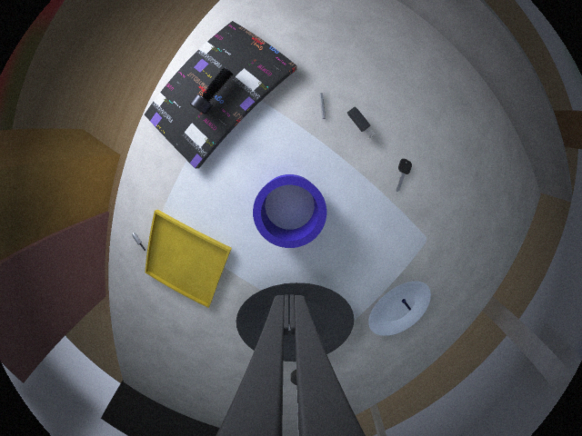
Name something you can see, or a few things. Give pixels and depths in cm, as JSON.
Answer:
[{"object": "key", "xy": [405, 170], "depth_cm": 29.1}, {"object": "plate", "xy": [321, 308], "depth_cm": 36.0}, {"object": "book", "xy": [231, 100], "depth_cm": 25.1}, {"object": "plug", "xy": [361, 122], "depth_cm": 26.2}, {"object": "tray", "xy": [185, 258], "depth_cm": 33.1}, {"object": "bolt", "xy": [213, 88], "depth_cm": 22.6}]

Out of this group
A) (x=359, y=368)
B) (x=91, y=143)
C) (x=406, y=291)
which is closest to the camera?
(x=406, y=291)

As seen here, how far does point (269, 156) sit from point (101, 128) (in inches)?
56.23

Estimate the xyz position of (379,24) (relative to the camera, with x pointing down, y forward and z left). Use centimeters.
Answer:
(-35.3, 21.8, -16.1)

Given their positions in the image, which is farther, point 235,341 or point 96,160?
point 96,160

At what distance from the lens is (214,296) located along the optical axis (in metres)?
0.357

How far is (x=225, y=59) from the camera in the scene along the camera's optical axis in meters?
0.231

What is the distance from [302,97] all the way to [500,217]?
558 mm

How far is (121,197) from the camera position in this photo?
0.301 m

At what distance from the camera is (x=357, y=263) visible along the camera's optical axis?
1.111 feet

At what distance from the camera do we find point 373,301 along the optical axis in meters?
0.363

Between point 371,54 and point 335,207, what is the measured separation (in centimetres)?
27.6

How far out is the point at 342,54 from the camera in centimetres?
24.2

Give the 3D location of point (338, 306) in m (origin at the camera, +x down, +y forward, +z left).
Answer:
(0.166, 0.346, -0.089)

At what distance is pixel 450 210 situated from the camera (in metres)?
0.313

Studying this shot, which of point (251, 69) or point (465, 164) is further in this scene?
point (465, 164)

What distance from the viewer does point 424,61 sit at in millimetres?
236

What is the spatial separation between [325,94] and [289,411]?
977mm
